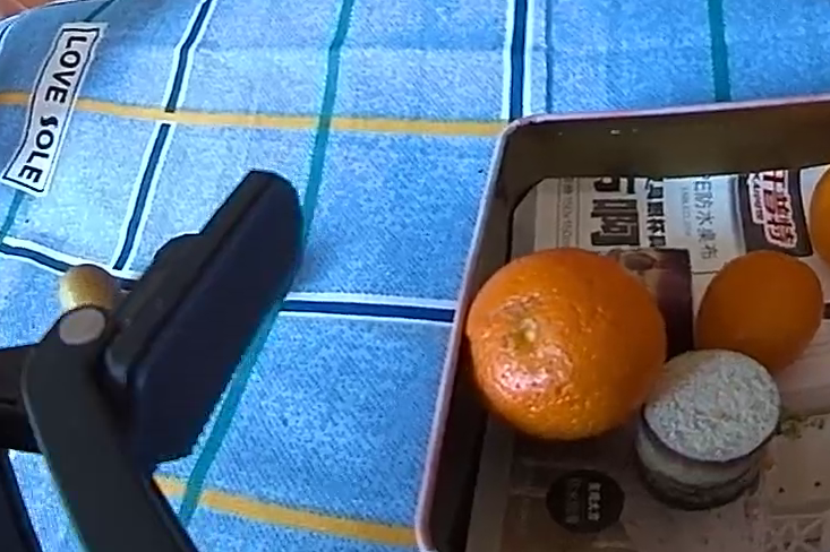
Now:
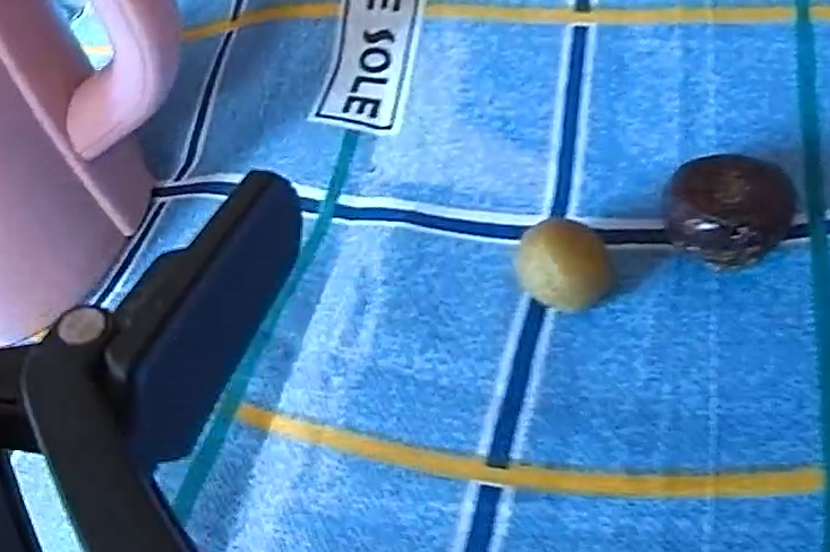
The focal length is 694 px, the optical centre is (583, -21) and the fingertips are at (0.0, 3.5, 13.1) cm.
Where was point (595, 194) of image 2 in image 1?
[144, 254]
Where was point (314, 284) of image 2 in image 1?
out of view
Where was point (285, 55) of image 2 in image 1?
out of view
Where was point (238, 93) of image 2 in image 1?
out of view
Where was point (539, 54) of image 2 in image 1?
[134, 144]
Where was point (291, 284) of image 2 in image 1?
out of view
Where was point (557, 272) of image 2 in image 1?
[70, 299]
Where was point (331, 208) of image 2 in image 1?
out of view
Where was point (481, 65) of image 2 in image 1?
[98, 149]
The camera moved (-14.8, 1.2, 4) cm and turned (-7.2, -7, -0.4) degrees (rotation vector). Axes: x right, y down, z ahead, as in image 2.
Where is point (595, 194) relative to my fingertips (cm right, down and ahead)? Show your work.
Same point in image 1: (144, 254)
Lens distortion: too large to triangulate
Depth by eye ~ 20.7 cm
Right of the camera ~ 0.4 cm
Down from the camera ~ 6.6 cm
From the fingertips = (right, down, depth) - fingertips = (0.4, 6.6, 20.7) - (0.0, 3.5, 13.1) = (0.4, 3.1, 7.6) cm
Between the fingers? no
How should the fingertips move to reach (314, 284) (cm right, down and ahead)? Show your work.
Same point in image 1: out of view, so can't triangulate
Depth by eye ~ 18.4 cm
Right of the camera ~ -8.1 cm
Down from the camera ~ 9.2 cm
From the fingertips = (right, down, depth) - fingertips = (-8.1, 9.2, 18.4) - (0.0, 3.5, 13.1) = (-8.1, 5.7, 5.3) cm
Between the fingers? no
